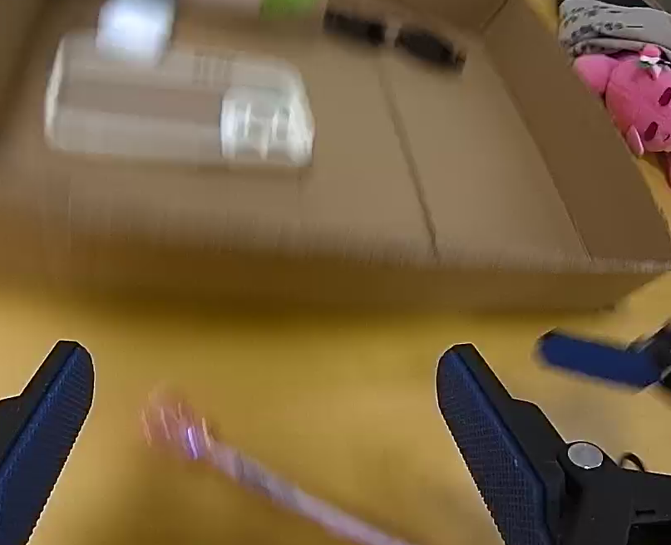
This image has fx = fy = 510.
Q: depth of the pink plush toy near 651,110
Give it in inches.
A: Approx. 21.1 in.
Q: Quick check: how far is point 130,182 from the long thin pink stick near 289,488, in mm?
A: Approx. 161 mm.
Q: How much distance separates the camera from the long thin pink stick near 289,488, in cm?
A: Approx. 20.4 cm.
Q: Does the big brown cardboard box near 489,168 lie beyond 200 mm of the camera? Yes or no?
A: Yes.
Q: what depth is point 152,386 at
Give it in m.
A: Approx. 0.200 m.
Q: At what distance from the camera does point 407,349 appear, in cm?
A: Approx. 26.7 cm.
